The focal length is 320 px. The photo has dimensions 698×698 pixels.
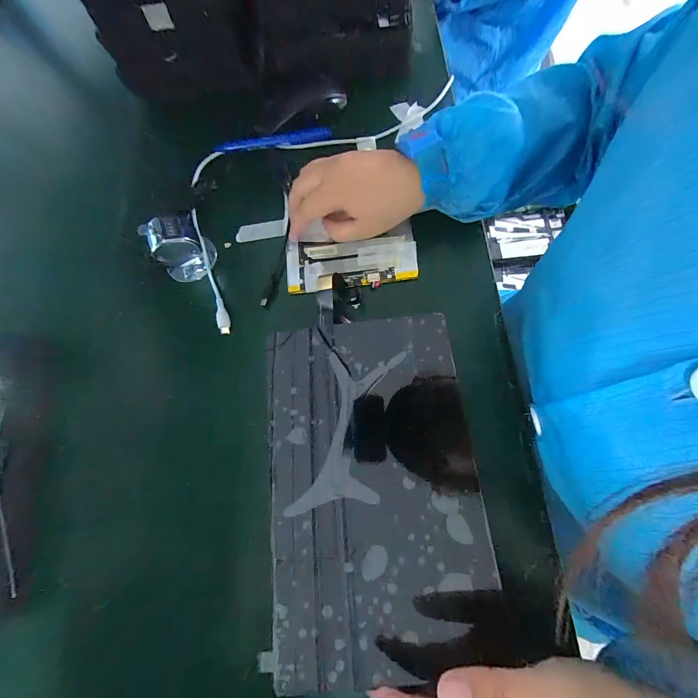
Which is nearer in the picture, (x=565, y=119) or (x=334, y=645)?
(x=334, y=645)

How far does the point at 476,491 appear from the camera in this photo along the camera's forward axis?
0.22m

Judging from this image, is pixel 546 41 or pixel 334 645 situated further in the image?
pixel 546 41

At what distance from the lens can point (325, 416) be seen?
24.8cm

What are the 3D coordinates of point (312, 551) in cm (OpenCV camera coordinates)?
(-2.5, 13.9, 21.8)

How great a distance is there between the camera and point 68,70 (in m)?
1.13

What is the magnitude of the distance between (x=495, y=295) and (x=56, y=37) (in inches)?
64.08

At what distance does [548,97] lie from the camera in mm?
259

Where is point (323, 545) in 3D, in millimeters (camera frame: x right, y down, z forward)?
(-18, 135, 219)

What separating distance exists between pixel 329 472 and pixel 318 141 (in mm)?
342

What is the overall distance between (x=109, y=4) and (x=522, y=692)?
0.62 meters

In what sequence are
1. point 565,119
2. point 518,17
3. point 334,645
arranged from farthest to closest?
point 518,17 > point 565,119 > point 334,645

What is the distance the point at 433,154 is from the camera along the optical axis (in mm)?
257

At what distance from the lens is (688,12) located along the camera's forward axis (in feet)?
0.69

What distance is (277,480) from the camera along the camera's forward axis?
0.23 metres

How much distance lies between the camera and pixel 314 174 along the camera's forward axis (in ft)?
0.90

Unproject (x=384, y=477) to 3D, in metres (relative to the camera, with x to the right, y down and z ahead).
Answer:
(0.026, 0.093, 0.230)

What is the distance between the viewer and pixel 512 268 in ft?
2.77

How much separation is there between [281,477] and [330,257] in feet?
0.67

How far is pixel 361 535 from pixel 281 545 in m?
0.06

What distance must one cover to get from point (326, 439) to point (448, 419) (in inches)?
3.81

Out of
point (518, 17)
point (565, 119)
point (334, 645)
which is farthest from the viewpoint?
point (518, 17)

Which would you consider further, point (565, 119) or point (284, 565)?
point (565, 119)
